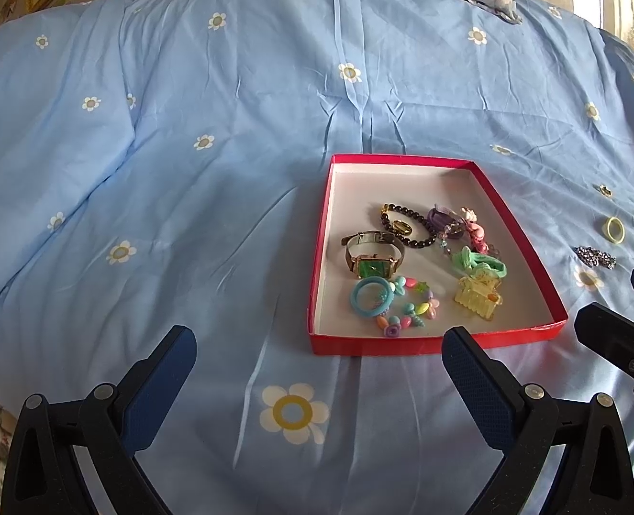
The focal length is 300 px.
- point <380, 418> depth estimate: 7 in
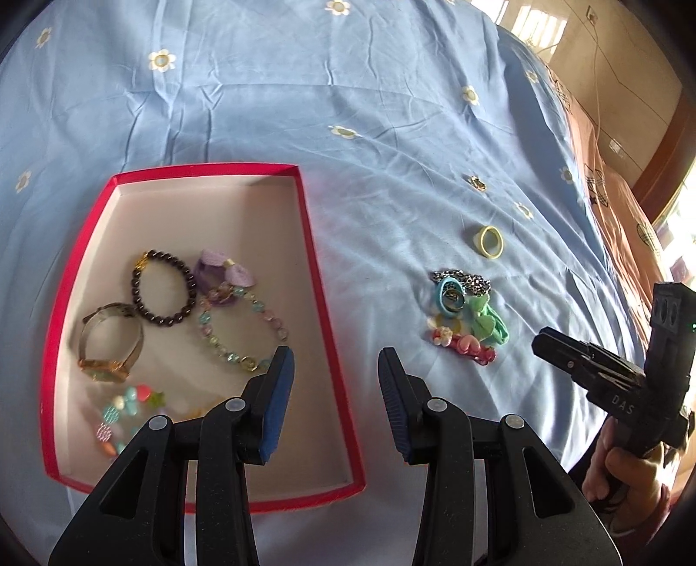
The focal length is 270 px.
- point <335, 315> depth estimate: 8 in
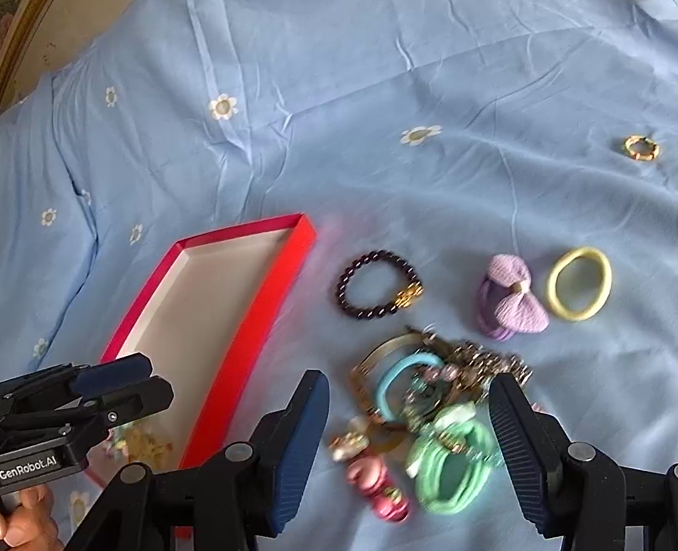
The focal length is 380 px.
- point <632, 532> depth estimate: 3 in
